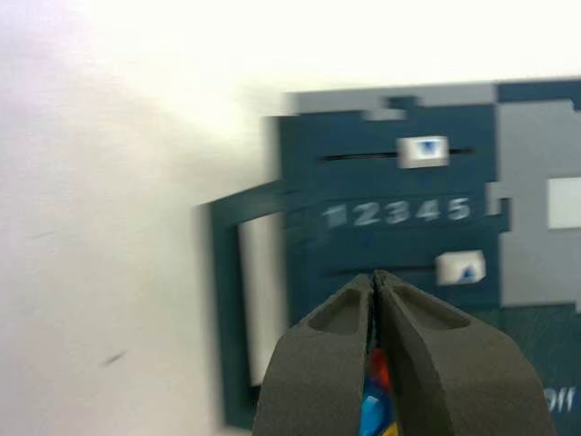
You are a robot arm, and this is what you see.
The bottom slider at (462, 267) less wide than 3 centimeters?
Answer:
yes
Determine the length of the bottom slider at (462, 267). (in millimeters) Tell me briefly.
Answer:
The length of the bottom slider at (462, 267) is about 26 millimeters.
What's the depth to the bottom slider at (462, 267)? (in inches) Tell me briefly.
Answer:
The bottom slider at (462, 267) is at a depth of 7.5 inches.
